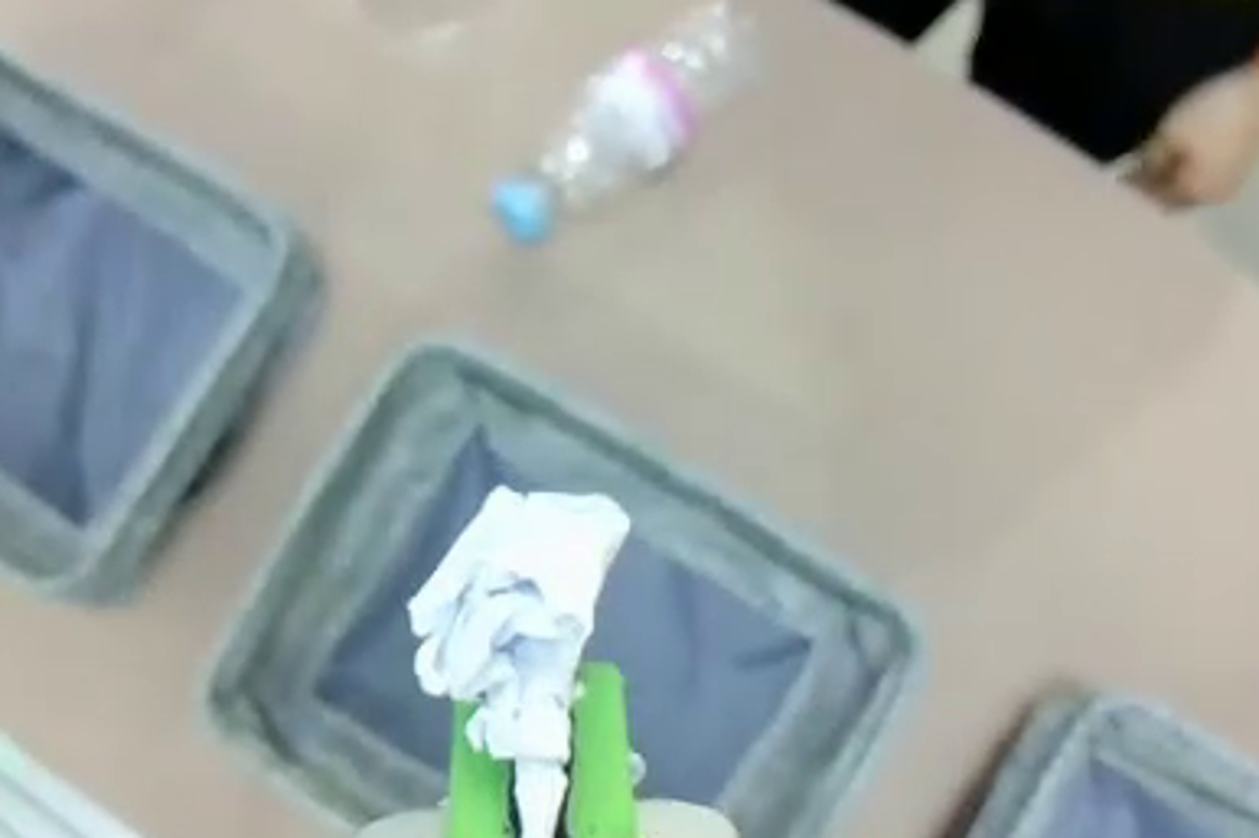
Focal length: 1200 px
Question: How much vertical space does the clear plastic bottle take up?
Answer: 5.1cm

